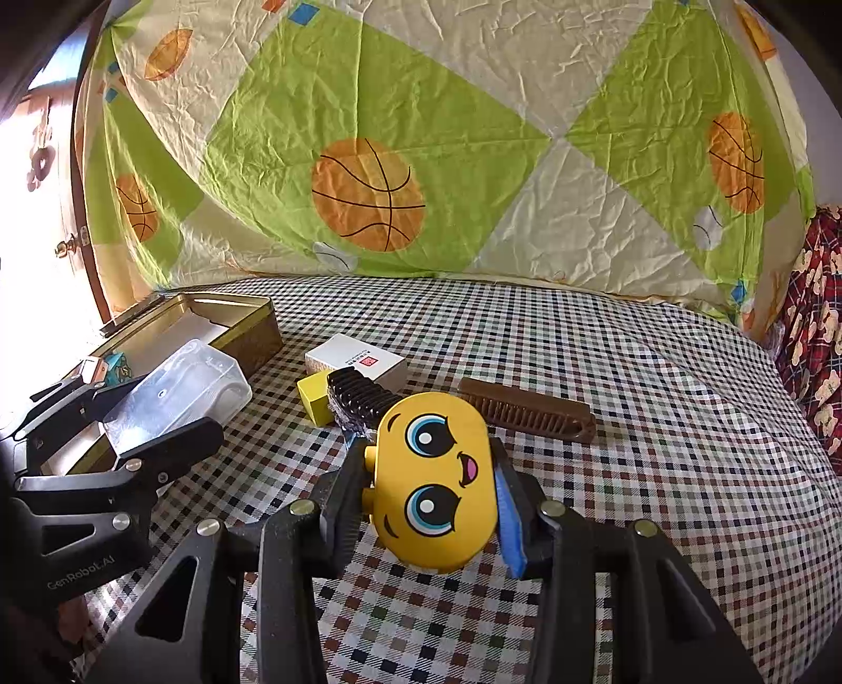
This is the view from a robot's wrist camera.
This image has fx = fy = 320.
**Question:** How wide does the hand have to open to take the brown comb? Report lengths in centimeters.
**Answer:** 3

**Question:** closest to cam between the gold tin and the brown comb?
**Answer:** brown comb

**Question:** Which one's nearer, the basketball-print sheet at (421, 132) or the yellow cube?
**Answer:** yellow cube

